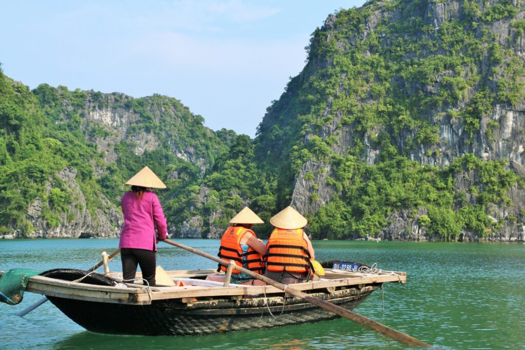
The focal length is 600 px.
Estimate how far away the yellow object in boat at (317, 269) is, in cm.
1208.6
